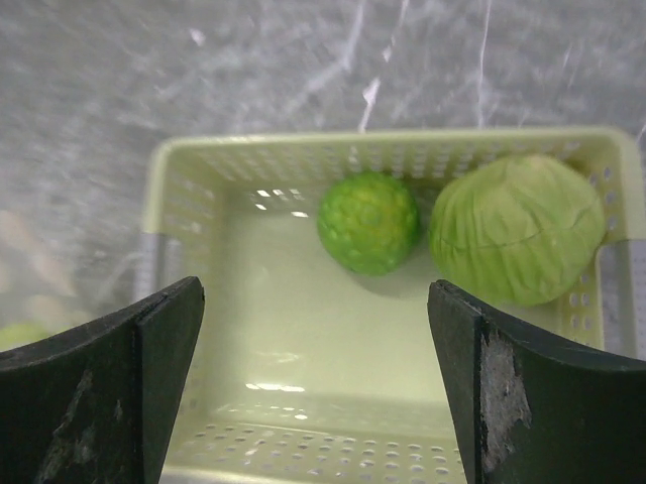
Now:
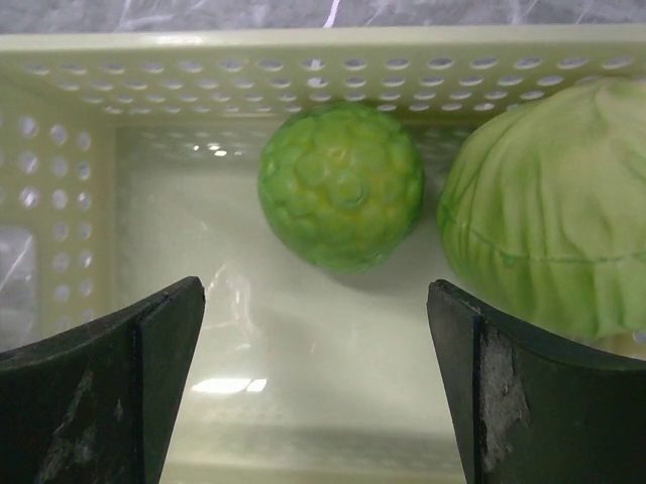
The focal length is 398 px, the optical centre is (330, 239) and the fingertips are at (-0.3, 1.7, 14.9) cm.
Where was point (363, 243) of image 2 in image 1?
[379, 248]
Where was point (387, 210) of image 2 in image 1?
[393, 228]
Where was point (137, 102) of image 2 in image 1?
[248, 172]
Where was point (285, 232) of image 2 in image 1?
[332, 245]
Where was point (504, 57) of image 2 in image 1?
[458, 144]
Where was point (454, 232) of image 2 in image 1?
[434, 242]
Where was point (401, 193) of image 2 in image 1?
[402, 220]
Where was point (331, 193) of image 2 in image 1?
[360, 218]
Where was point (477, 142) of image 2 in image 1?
[446, 191]
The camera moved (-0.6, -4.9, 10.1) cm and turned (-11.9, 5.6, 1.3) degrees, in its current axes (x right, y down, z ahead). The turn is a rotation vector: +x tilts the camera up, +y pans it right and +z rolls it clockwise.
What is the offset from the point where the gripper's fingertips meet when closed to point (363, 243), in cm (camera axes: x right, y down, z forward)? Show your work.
Same point in image 1: (379, 248)
Lens distortion: small
With the camera's turn undone = (379, 248) rotated by (11.9, -5.6, -1.3) degrees = (339, 164)
Shift in y = 164 - 243 = -79 px
Pixels from centre = 164 - 239 = -75 px
Depth = (focal length · move down - pixels from centre · move ahead) / shift = (398 · (-4.9) - (-75) · 10.1) / (-79) = (-1950.2 - (-757.5)) / (-79) = -1192.7 / (-79) = 15.1 cm
Right of the camera = (x - centre x) · depth / focal length = (363 - 330) · 15.1 / 398 = 1.3 cm
Down from the camera = (y - centre y) · depth / focal length = (243 - 239) · 15.1 / 398 = 0.2 cm
From the fingertips = (right, down, depth) - fingertips = (1.3, 0.2, 15.1) - (-0.3, 1.7, 14.9) = (1.6, -1.5, 0.2) cm
Between the fingers? maybe
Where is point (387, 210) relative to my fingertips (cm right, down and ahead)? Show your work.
Same point in image 1: (393, 228)
Lens distortion: small
With the camera's turn undone = (393, 228) rotated by (11.9, -5.6, -1.3) degrees = (353, 143)
Shift in y = 143 - 210 = -67 px
Pixels from centre = 143 - 239 = -96 px
Depth = (focal length · move down - pixels from centre · move ahead) / shift = (398 · (-4.9) - (-96) · 10.1) / (-67) = (-1950.2 - (-969.6)) / (-67) = -980.6 / (-67) = 14.6 cm
Right of the camera = (x - centre x) · depth / focal length = (387 - 330) · 14.6 / 398 = 2.1 cm
Down from the camera = (y - centre y) · depth / focal length = (210 - 239) · 14.6 / 398 = -1.1 cm
From the fingertips = (right, down, depth) - fingertips = (2.1, -1.1, 14.6) - (-0.3, 1.7, 14.9) = (2.4, -2.8, -0.3) cm
Between the fingers? no
